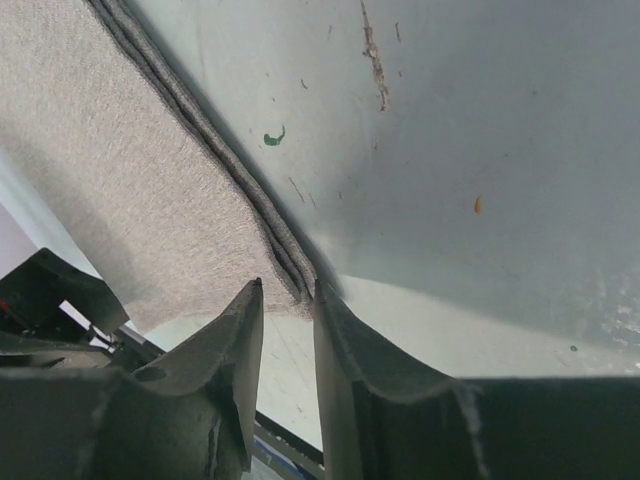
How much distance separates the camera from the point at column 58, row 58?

18.7 centimeters

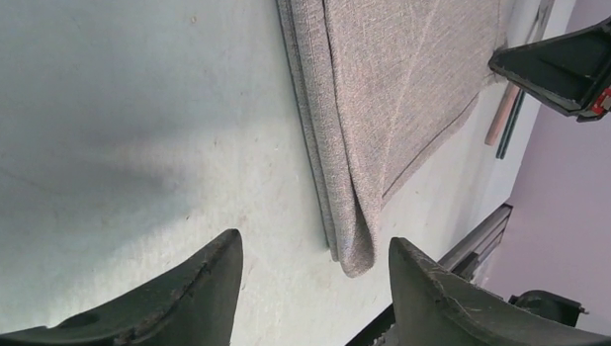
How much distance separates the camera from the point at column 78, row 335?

6.2 centimeters

